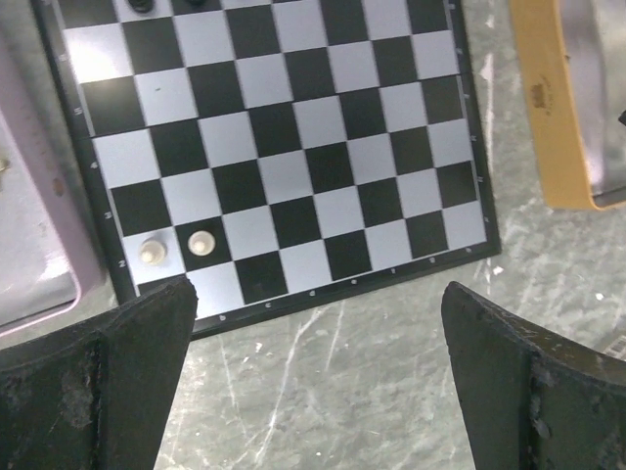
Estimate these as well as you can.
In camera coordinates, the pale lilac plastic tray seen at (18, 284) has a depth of 0.278 metres.
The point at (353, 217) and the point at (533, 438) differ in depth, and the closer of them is the point at (533, 438).
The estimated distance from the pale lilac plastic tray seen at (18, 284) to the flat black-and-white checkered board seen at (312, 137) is 0.213 metres.
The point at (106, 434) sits 0.094 metres from the camera.
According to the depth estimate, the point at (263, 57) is 0.281 metres from the camera.
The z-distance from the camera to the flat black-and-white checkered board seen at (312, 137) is 0.292 metres.
